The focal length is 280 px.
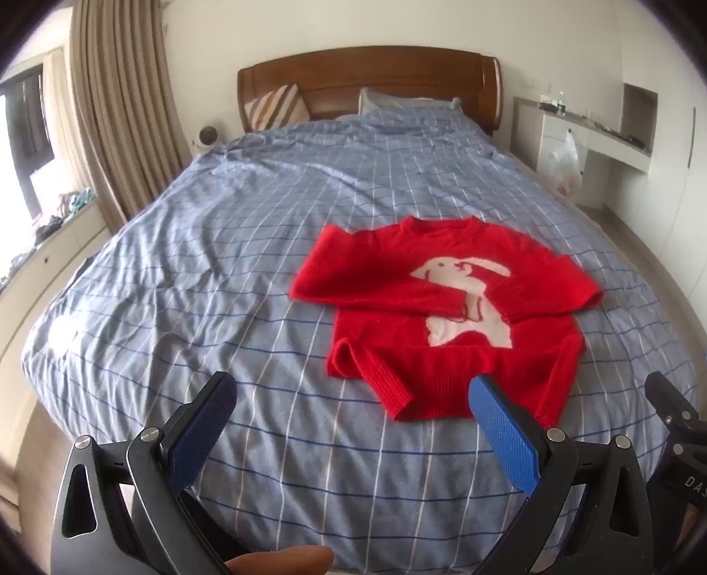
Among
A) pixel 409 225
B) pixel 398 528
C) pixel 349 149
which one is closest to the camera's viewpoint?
pixel 398 528

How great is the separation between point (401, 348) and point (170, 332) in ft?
1.140

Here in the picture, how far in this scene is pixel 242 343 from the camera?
0.348 metres

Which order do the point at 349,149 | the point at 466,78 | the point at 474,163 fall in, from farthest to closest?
the point at 466,78
the point at 349,149
the point at 474,163

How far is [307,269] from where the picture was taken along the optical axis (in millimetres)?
388

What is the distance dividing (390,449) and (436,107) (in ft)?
5.652

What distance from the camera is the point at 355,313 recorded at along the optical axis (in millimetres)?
365

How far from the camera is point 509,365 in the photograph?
0.844 ft

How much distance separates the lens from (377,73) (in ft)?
4.611

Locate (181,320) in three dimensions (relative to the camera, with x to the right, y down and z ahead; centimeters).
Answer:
(-27.7, 5.1, 38.7)

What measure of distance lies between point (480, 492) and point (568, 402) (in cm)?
14.9

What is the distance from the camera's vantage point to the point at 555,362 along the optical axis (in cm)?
25.0

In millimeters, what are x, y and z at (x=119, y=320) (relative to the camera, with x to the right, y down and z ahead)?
(-441, 59, 385)

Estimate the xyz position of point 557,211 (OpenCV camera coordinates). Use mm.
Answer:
(520, -197, 551)

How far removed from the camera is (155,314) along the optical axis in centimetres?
39.5

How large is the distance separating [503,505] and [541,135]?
1.866 metres

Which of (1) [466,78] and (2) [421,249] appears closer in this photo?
(2) [421,249]

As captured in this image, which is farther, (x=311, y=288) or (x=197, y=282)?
(x=197, y=282)

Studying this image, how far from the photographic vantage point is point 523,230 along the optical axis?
1.653 ft

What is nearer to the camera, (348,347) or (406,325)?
(348,347)

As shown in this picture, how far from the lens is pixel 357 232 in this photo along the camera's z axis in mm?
523

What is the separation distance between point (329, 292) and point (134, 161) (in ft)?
6.909

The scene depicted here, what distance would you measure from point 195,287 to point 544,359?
544 millimetres
